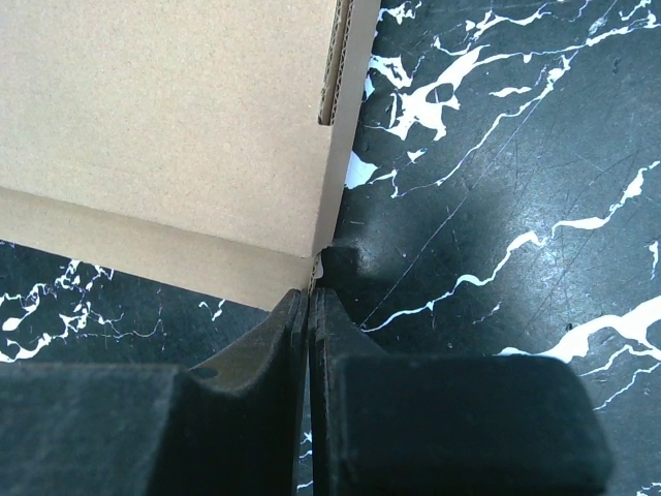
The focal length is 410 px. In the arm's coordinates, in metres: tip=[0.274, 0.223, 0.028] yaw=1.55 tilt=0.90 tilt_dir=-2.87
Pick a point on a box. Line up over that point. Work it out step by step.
Box: pixel (178, 133)
Going straight down, the gripper lands at: (309, 297)
Error right in the picture ≈ -0.031 m
Error up in the picture ≈ 0.053 m
Picture right, in the arm's axes = (cos(yaw), sin(yaw)) = (cos(1.55), sin(1.55)) = (0.021, 1.000)
Picture up, in the arm's axes = (-sin(yaw), cos(yaw)) = (-1.000, 0.021)
Move = error right × picture right + error up × picture up = -0.031 × (0.021, 1.000) + 0.053 × (-1.000, 0.021) = (-0.054, -0.030) m
New position = tip + move = (0.274, 0.223) + (-0.054, -0.030) = (0.220, 0.193) m
Distance to move = √((-0.054)² + (-0.030)²) = 0.062 m
Lined up to begin with (within 0.02 m)? 0.062 ≥ 0.02, so no
